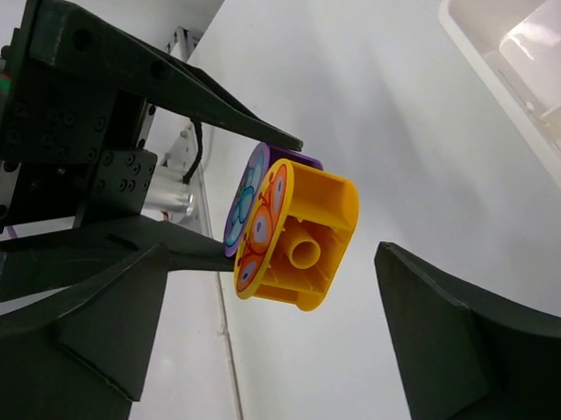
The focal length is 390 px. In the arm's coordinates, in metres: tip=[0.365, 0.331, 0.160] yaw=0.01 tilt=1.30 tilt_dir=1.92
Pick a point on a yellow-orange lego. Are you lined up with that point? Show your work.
Yellow-orange lego: at (303, 218)
Going straight down, the gripper lands at: (295, 253)
Error right in the image ≈ 0.008 m
Error up in the image ≈ 0.012 m
Image right, in the arm's axes = (cos(yaw), sin(yaw)) = (cos(0.01), sin(0.01)) = (1.000, 0.010)
Image up, in the arm's axes = (-sin(yaw), cos(yaw)) = (-0.010, 1.000)
Move = error right · image right + error up · image up = 0.008 · (1.000, 0.010) + 0.012 · (-0.010, 1.000) = (0.008, 0.012) m
Target = tip + move = (0.365, 0.331) + (0.008, 0.012) = (0.373, 0.343) m
Length of the move = √(0.008² + 0.012²) = 0.014 m
Lined up (within 0.02 m)? 0.014 < 0.02, so yes
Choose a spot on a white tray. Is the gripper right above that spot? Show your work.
White tray: at (517, 25)
Going straight down, the gripper lands at: (295, 253)
Error right in the image ≈ 0.056 m
Error up in the image ≈ 0.152 m
Image right, in the arm's axes = (cos(yaw), sin(yaw)) = (cos(0.01), sin(0.01)) = (1.000, 0.010)
Image up, in the arm's axes = (-sin(yaw), cos(yaw)) = (-0.010, 1.000)
Move = error right · image right + error up · image up = 0.056 · (1.000, 0.010) + 0.152 · (-0.010, 1.000) = (0.054, 0.153) m
Target = tip + move = (0.365, 0.331) + (0.054, 0.153) = (0.419, 0.484) m
Length of the move = √(0.054² + 0.153²) = 0.162 m
Lined up (within 0.02 m)? 0.162 ≥ 0.02, so no
